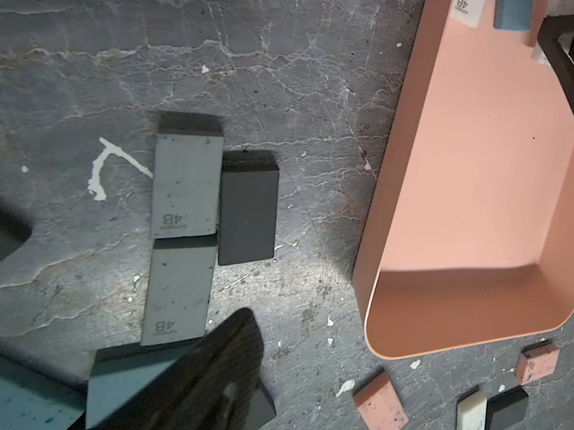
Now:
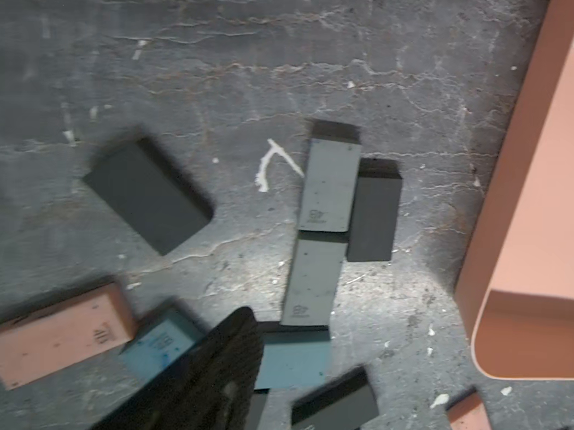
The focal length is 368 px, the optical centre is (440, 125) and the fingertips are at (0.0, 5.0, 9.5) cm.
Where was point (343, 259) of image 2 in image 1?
[214, 264]
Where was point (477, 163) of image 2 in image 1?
[366, 146]
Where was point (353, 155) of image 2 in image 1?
[214, 149]
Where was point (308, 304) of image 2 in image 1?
[173, 318]
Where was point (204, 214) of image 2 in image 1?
[13, 235]
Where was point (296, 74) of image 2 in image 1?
[129, 59]
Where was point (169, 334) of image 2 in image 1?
out of view
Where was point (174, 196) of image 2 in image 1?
out of view
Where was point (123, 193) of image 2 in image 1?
out of view
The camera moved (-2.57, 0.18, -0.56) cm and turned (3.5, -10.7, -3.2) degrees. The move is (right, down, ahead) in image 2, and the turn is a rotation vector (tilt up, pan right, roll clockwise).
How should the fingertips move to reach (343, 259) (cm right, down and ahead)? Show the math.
In image 1: (214, 264)
Lens distortion: small
With the camera's turn undone = (214, 264) rotated by (-3.5, 10.7, 3.2) degrees = (289, 266)
Parallax in x = 289 - 343 = -54 px
Pixels from centre = 289 - 440 = -151 px
Depth = (focal length * move right - pixels from centre * move ahead) / parallax = (368 * (-2.57) - (-151) * (-0.56)) / (-54) = (-945.76 - 84.56) / (-54) = -1030.32 / (-54) = 19.1 cm
Right of the camera: about -5.0 cm
Down from the camera: about 6.5 cm
From the fingertips = (right, down, depth) - fingertips = (-5.0, 6.5, 19.1) - (0.0, 5.0, 9.5) = (-5.0, 1.5, 9.6) cm
Would the fingertips close on that exact spot? no
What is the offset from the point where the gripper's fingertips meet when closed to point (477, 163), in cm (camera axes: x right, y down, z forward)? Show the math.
In image 1: (366, 146)
Lens distortion: small
With the camera's turn undone = (366, 146) rotated by (-3.5, 10.7, 3.2) degrees = (434, 166)
Parallax in x = 434 - 477 = -43 px
Pixels from centre = 434 - 440 = -6 px
Depth = (focal length * move right - pixels from centre * move ahead) / parallax = (368 * (-2.57) - (-6) * (-0.56)) / (-43) = (-945.76 - 3.36) / (-43) = -949.12 / (-43) = 22.1 cm
Right of the camera = (x - centre x) * depth / focal length = (477 - 440) * 22.1 / 368 = 2.2 cm
Down from the camera = (y - centre y) * depth / focal length = (163 - 125) * 22.1 / 368 = 2.3 cm
From the fingertips = (right, down, depth) - fingertips = (2.2, 2.3, 22.1) - (0.0, 5.0, 9.5) = (2.2, -2.7, 12.6) cm
Would the fingertips close on that exact spot? no
